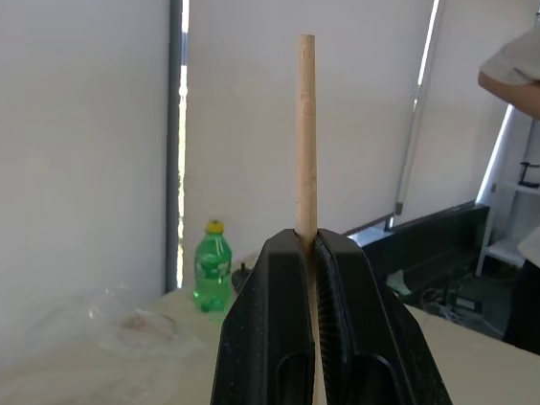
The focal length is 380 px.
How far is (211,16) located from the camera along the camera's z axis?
82.5cm

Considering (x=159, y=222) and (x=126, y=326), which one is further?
(x=159, y=222)

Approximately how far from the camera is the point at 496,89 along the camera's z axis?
33.49 inches

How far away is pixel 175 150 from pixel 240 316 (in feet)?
2.763

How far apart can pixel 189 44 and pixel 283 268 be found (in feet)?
2.740

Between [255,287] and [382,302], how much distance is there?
0.077ft

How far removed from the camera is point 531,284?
2.694 feet

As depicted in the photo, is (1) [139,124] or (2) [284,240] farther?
(1) [139,124]

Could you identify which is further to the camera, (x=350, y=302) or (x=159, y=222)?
(x=159, y=222)

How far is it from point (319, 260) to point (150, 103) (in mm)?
772

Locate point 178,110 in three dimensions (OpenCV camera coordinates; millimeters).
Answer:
(-200, -202, 836)

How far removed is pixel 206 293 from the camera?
0.617 metres

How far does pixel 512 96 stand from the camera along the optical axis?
2.729ft

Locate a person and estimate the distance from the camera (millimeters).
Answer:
[538, 101], 803 millimeters

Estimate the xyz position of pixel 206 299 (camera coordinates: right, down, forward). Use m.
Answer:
(-0.104, 0.159, 0.619)

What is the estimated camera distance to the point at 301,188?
10.0 cm

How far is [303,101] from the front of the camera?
103 millimetres

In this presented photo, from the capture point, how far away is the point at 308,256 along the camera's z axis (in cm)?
9.4

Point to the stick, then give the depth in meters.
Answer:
[306,125], 0.102 meters
